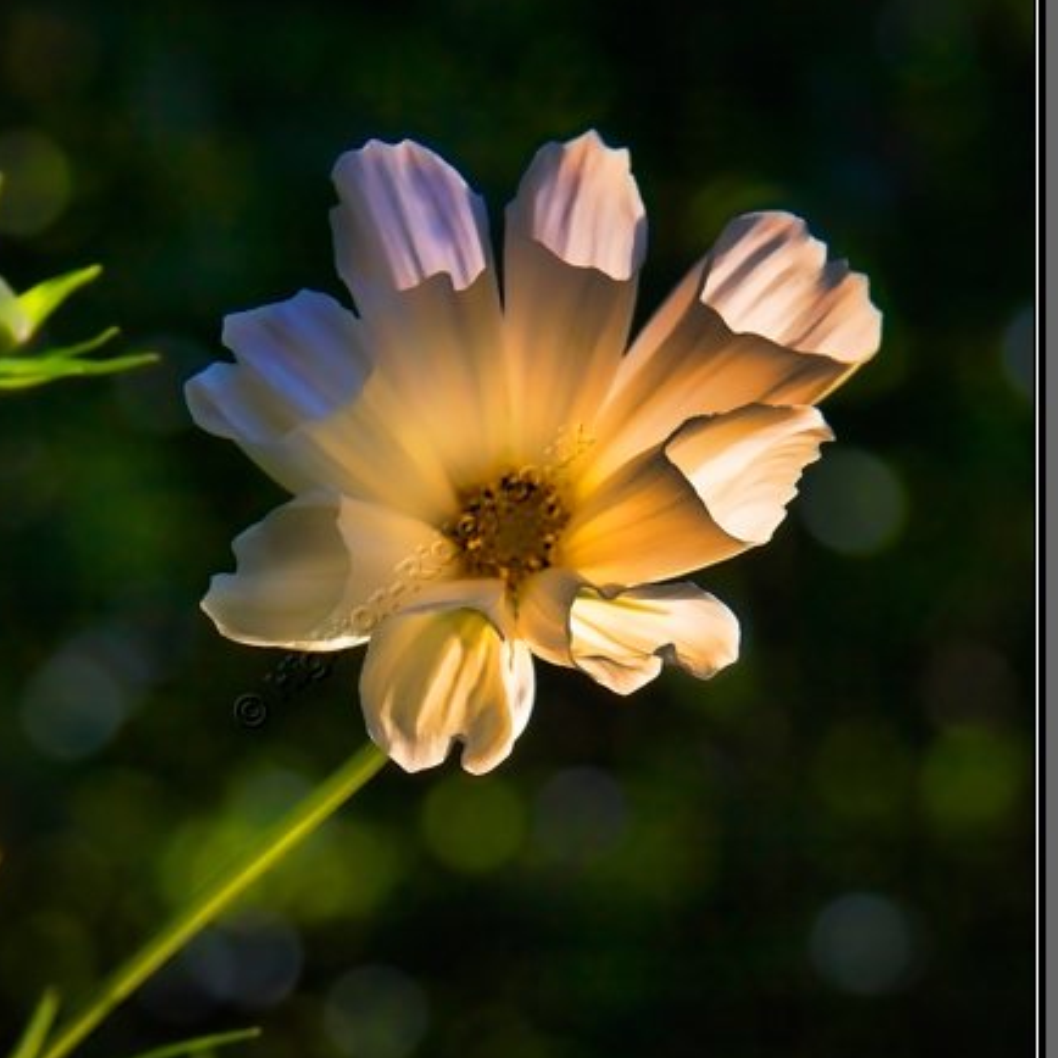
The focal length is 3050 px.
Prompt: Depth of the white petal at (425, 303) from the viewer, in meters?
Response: 0.297 meters.

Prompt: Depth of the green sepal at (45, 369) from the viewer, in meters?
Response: 0.323 meters.

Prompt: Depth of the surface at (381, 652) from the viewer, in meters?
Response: 0.293 meters.

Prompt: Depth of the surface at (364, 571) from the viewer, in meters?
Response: 0.287 meters.

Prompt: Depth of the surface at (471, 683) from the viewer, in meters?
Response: 0.300 meters.

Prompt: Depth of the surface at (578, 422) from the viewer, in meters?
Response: 0.308 meters.

